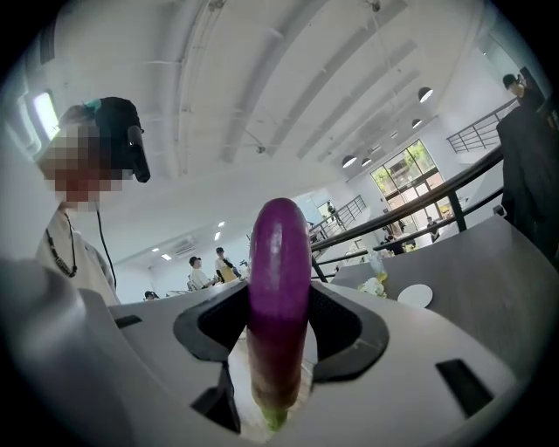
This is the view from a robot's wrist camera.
Q: Of pixel (294, 121) and pixel (318, 184), which lies nearer to the camera?
A: Pixel (294, 121)
Q: Of pixel (200, 149) and pixel (170, 143), which lies nearer to the camera?
A: Pixel (170, 143)
Q: Of pixel (397, 167) and pixel (361, 267), which lies nearer to the camera?
A: Pixel (361, 267)
